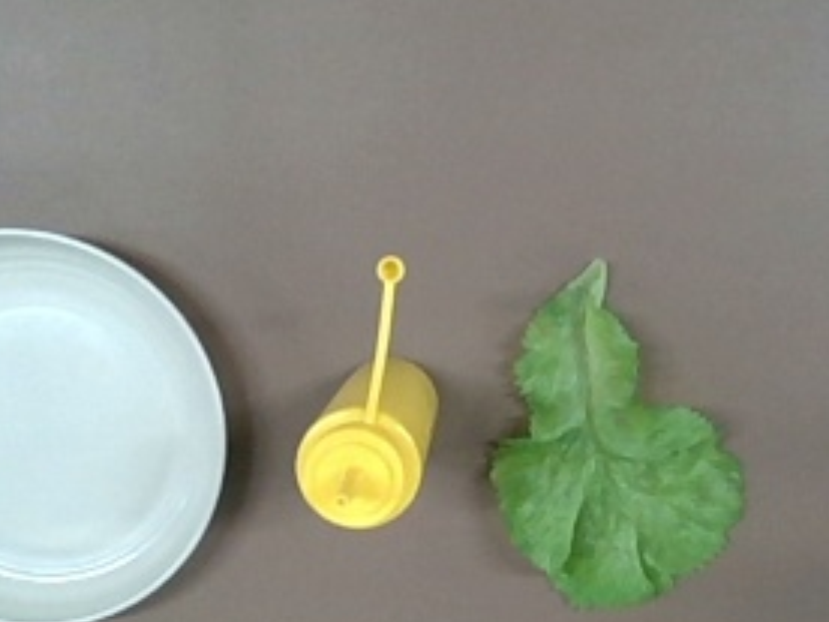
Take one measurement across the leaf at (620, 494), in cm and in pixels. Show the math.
Physical size: about 14.0 cm
Edge pixels: (523, 350), (678, 579)
Apparent size = sqrt((678 - 523)^2 + (579 - 350)^2) = 277 px
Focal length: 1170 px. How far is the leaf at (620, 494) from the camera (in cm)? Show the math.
Distance = focal length * physical size / apparent size = 1170 * 14.0 / 277 = 59.1 cm
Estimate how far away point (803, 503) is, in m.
0.585
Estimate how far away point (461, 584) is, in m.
0.597
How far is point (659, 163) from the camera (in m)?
0.559
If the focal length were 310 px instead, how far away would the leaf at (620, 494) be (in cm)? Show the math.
Distance = focal length * physical size / apparent size = 310 * 14.0 / 277 = 15.7 cm
